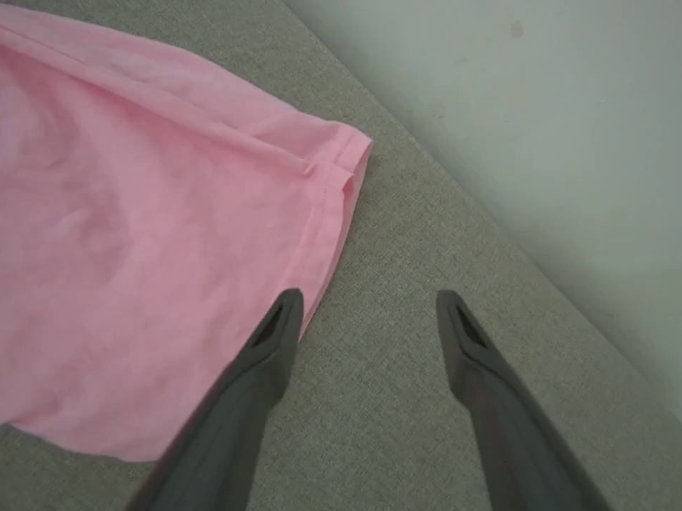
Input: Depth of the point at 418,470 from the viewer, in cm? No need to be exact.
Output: approximately 19cm
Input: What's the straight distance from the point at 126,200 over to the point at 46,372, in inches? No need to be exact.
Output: approximately 3in
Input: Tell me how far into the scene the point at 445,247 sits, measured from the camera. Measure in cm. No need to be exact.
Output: approximately 24cm
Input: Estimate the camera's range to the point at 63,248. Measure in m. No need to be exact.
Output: approximately 0.17m
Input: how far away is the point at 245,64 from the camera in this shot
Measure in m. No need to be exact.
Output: approximately 0.24m
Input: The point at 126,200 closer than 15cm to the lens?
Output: no
